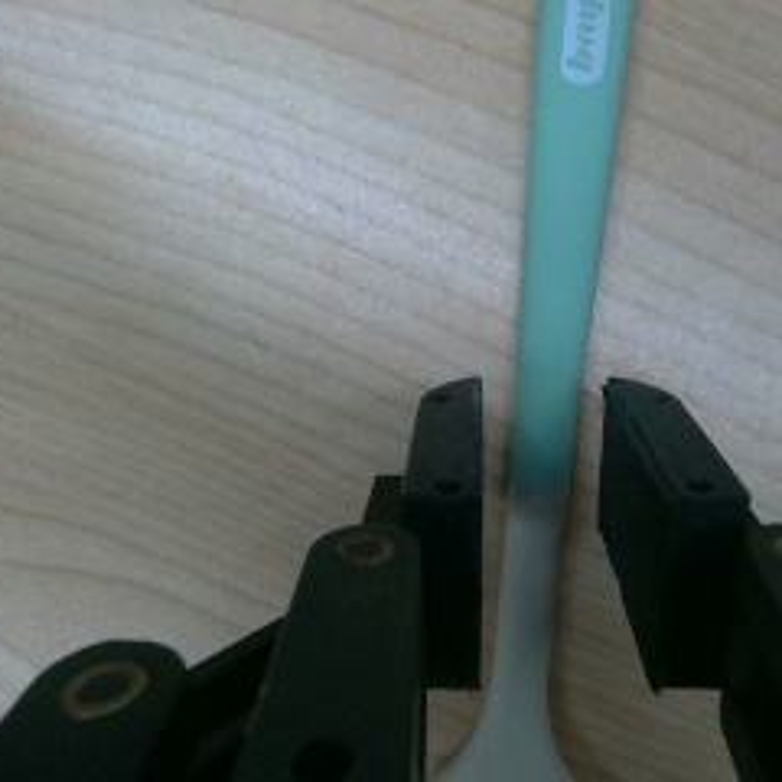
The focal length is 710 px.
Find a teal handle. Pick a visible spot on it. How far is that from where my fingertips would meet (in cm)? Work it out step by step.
Where the fingertips would meet: pixel (540, 431), depth ≈ 11.2 cm
Teal handle: pixel (558, 246), depth ≈ 11.6 cm
Ahead = object depth − fingertip depth = 11.6 − 11.2 = 0.4 cm
Right of the fingertips ≈ 0.3 cm
Down from the fingertips ≈ -3.0 cm
Total distance = √(ahead² + right² + down²) = √(0.4² + 0.3² + (-3.0)²) = 3.0 cm
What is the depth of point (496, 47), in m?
0.12
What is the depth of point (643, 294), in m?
0.12
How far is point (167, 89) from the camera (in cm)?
12.0
